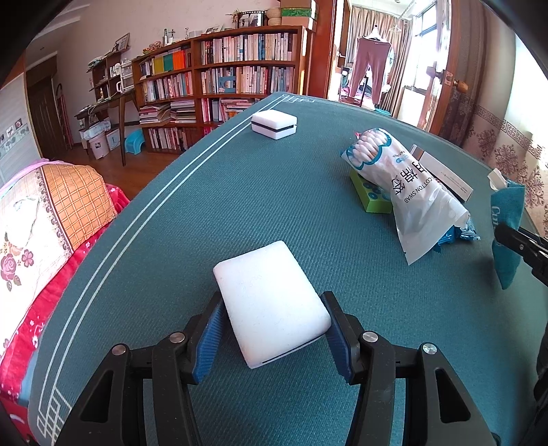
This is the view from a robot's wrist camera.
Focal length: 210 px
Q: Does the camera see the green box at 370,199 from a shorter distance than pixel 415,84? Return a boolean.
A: true
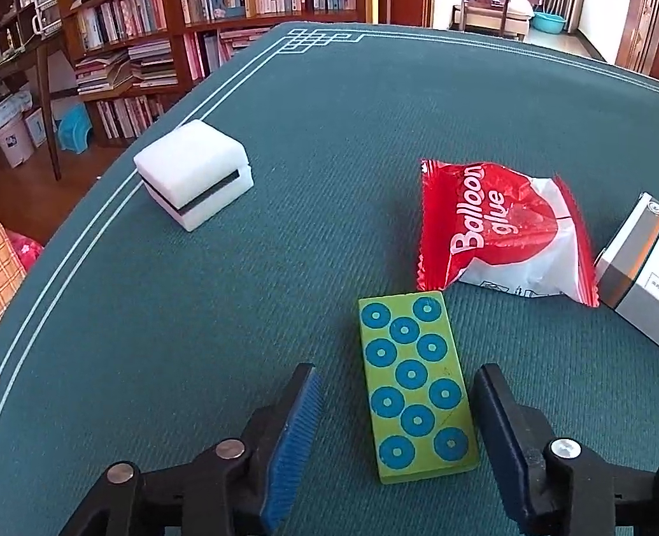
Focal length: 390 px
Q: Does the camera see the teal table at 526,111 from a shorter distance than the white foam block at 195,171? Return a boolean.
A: false
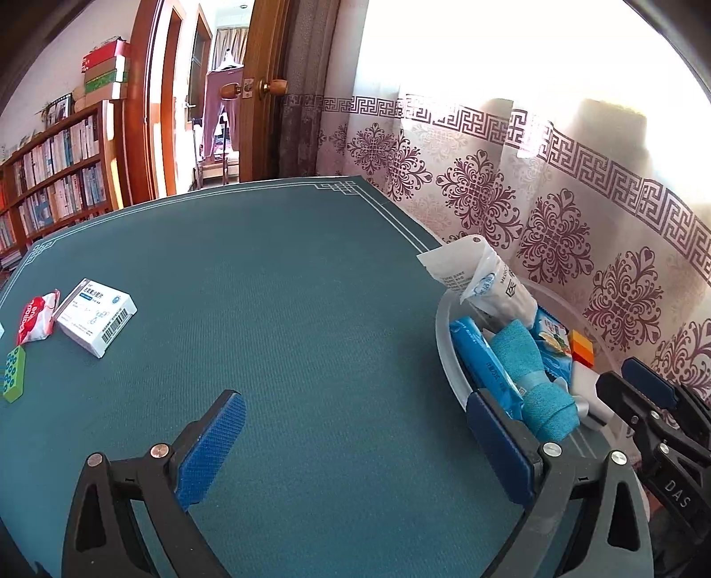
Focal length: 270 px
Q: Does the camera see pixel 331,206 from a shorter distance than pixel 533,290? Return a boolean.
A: false
